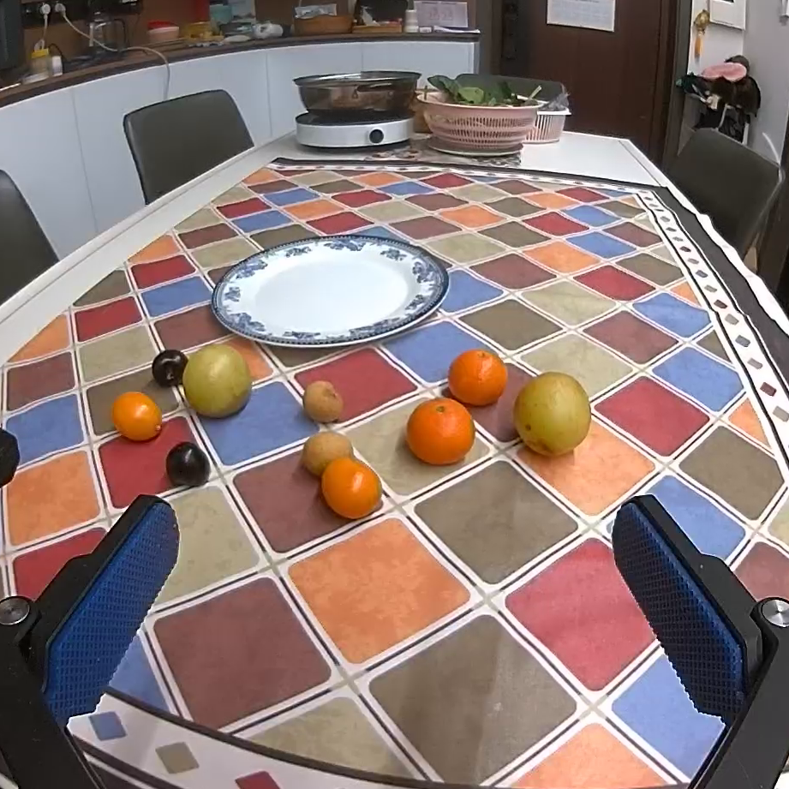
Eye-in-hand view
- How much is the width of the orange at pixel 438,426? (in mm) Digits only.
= 39
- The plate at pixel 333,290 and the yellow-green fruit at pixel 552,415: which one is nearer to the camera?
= yellow-green fruit
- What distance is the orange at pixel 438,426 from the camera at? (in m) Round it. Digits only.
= 0.30
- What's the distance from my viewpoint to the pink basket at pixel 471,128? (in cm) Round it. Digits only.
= 90
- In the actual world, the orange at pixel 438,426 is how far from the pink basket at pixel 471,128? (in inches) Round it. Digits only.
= 30
